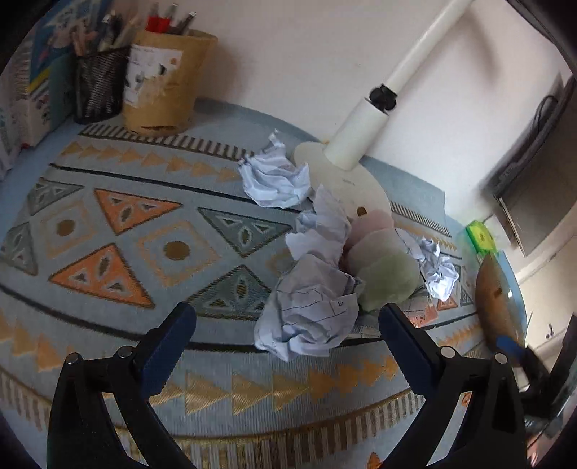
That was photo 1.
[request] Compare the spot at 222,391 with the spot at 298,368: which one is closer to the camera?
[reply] spot at 222,391
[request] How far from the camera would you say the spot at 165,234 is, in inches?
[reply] 5.8
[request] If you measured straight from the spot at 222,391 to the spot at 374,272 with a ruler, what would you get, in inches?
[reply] 5.0
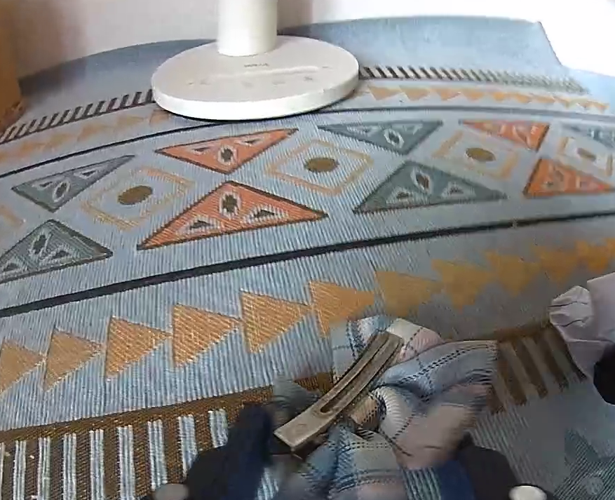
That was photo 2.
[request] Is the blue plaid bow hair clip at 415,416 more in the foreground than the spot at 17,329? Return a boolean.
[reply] true
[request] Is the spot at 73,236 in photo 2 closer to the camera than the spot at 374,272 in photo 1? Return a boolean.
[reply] false
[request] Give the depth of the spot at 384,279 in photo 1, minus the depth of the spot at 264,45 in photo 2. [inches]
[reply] -7.1
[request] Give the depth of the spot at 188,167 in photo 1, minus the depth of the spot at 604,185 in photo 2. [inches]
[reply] -1.6
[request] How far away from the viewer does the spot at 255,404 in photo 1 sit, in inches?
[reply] 4.2
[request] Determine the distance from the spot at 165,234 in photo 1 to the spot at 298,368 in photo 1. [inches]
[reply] 5.3
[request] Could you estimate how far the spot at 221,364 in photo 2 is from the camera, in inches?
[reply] 5.5
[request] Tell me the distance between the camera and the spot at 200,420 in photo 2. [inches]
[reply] 4.9
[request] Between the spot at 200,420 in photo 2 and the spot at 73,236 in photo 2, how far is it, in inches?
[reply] 4.7
